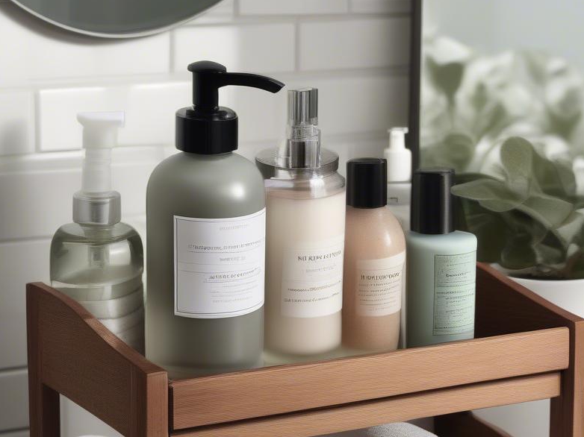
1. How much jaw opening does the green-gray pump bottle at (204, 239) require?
For the green-gray pump bottle at (204, 239), the width is 7.2 centimeters.
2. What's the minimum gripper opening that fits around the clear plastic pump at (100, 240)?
Edge to edge, the clear plastic pump at (100, 240) spans 6.0 centimeters.
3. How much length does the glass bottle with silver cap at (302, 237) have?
At its longest, the glass bottle with silver cap at (302, 237) measures roughly 17.2 centimeters.
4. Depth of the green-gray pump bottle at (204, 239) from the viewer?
In this image, the depth of the green-gray pump bottle at (204, 239) is roughly 109.5 centimeters.
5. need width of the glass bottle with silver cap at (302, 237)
Side to side, the width of the glass bottle with silver cap at (302, 237) is about 5.1 centimeters.
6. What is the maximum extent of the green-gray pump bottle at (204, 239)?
Based on the photo, the length of the green-gray pump bottle at (204, 239) is estimated at 19.6 centimeters.
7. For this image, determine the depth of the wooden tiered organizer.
Measured from the camera, the wooden tiered organizer is 109.9 centimeters away.
